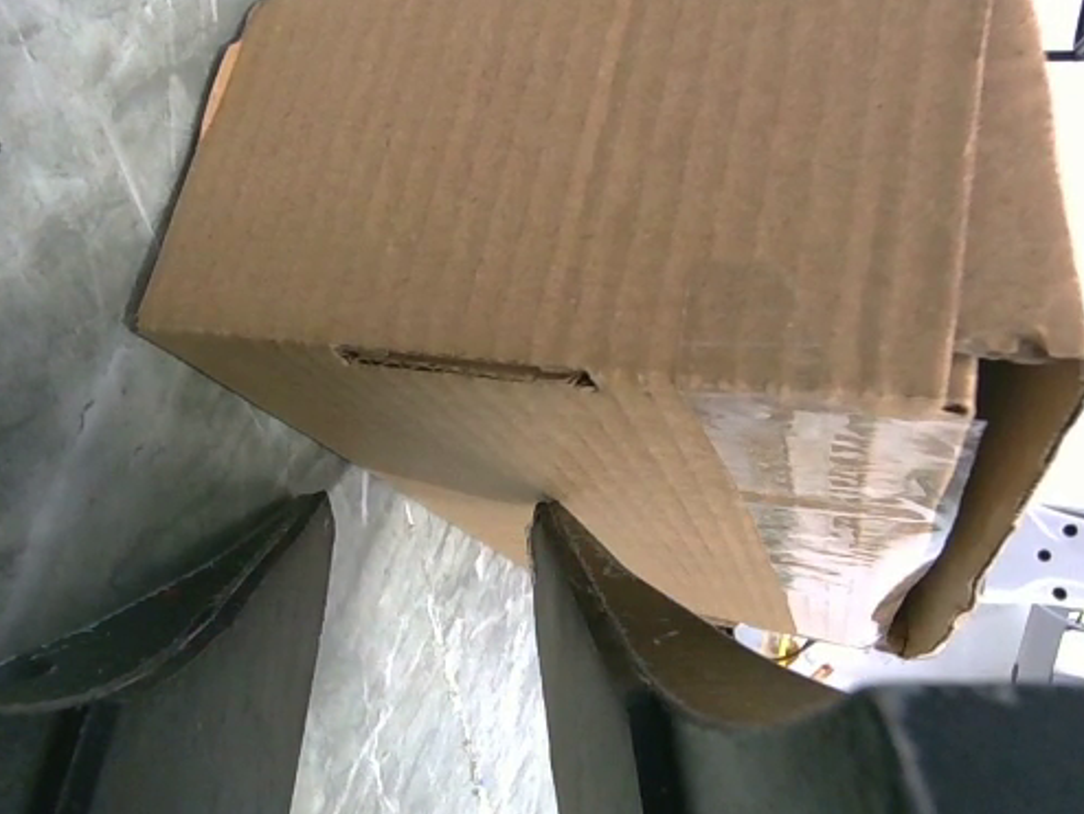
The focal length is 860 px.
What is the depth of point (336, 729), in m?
0.173
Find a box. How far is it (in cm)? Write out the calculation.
Location: (679, 244)
Edge pixels: (177, 355), (1075, 277)
Span in pixels = √((1075 - 177)² + (355 - 277)²) = 901 px
Real span ≈ 10.0 cm
Distance from the camera = focal length · real span / span in pixels = 860 · 10.0 / 901 = 9.5 cm
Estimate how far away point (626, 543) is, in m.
0.163
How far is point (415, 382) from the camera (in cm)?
10.5
